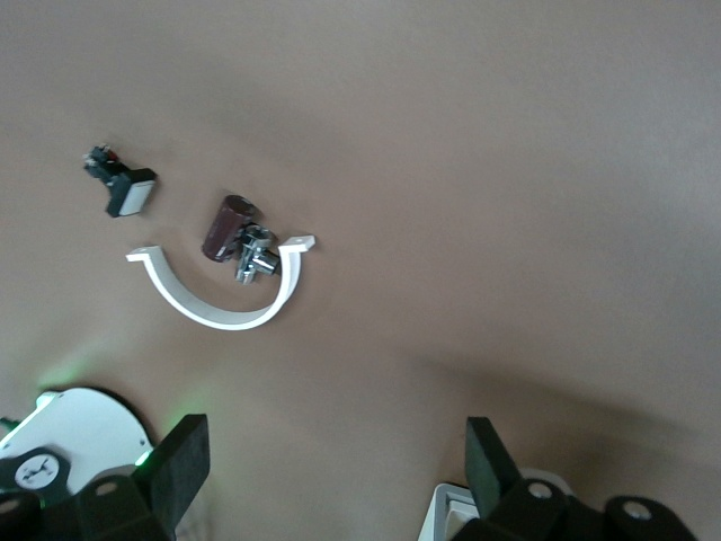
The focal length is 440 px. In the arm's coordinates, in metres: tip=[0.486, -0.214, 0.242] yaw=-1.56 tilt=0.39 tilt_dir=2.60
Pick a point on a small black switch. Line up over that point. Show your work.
Small black switch: at (122, 186)
Going straight down, the gripper lands at: (410, 231)
Error right in the image ≈ -0.263 m
Error up in the image ≈ 0.040 m
Image right, in the arm's axes = (cos(yaw), sin(yaw)) = (cos(-1.56), sin(-1.56)) = (0.011, -1.000)
Image up, in the arm's axes = (-sin(yaw), cos(yaw)) = (1.000, 0.011)
Move = error right · image right + error up · image up = -0.263 · (0.011, -1.000) + 0.040 · (1.000, 0.011) = (0.037, 0.263) m
Goal = tip + move = (0.486, -0.214) + (0.037, 0.263) = (0.523, 0.049) m
Length of the move = √(0.037² + 0.263²) = 0.266 m
Lined up before the move (within 0.02 m)? 0.266 ≥ 0.02, so no
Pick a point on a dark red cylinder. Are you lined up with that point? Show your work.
Dark red cylinder: at (229, 224)
Going straight down, the gripper lands at: (410, 231)
Error right in the image ≈ -0.162 m
Error up in the image ≈ 0.006 m
Image right, in the arm's axes = (cos(yaw), sin(yaw)) = (cos(-1.56), sin(-1.56)) = (0.011, -1.000)
Image up, in the arm's axes = (-sin(yaw), cos(yaw)) = (1.000, 0.011)
Move = error right · image right + error up · image up = -0.162 · (0.011, -1.000) + 0.006 · (1.000, 0.011) = (0.004, 0.162) m
Goal = tip + move = (0.486, -0.214) + (0.004, 0.162) = (0.490, -0.052) m
Length of the move = √(0.004² + 0.162²) = 0.162 m
Lined up (within 0.02 m)? 0.162 ≥ 0.02, so no
